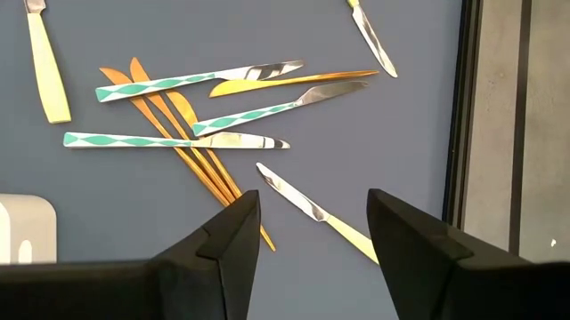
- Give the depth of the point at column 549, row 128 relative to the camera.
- 1580 mm
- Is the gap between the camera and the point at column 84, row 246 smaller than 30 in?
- Yes
